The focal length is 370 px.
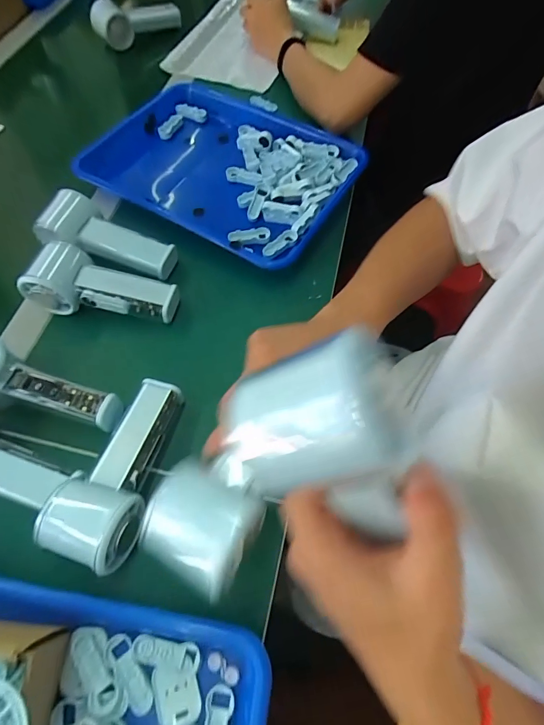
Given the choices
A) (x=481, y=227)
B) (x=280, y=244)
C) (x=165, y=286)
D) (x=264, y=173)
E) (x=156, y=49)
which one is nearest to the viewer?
(x=481, y=227)

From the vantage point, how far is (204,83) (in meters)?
0.557

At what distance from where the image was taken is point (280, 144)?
1.694 feet

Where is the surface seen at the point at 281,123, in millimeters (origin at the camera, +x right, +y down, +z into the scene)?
(12, -327, 510)

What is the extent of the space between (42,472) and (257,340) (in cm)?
20.7

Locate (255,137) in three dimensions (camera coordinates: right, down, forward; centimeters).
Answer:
(-2.3, -31.2, 51.5)

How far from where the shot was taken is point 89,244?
1.329ft

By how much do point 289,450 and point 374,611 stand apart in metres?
0.080

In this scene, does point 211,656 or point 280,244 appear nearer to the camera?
point 211,656

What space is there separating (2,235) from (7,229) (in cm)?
3.4

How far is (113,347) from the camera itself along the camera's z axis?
0.414m

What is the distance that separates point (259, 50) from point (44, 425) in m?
0.782

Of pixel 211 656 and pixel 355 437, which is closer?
pixel 355 437

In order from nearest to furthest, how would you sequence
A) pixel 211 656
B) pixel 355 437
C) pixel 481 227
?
pixel 355 437 → pixel 211 656 → pixel 481 227

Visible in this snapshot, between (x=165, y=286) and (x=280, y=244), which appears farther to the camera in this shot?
(x=280, y=244)

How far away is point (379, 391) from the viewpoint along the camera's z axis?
0.454ft

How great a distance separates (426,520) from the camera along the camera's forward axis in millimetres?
149

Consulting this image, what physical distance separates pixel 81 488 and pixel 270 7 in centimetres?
79.3

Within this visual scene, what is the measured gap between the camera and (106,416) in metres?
0.327

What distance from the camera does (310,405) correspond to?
5.60 inches

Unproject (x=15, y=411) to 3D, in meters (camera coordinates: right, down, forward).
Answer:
(-0.244, 0.047, 0.354)

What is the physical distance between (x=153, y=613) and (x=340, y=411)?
0.234 metres

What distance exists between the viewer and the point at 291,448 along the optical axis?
0.466 feet
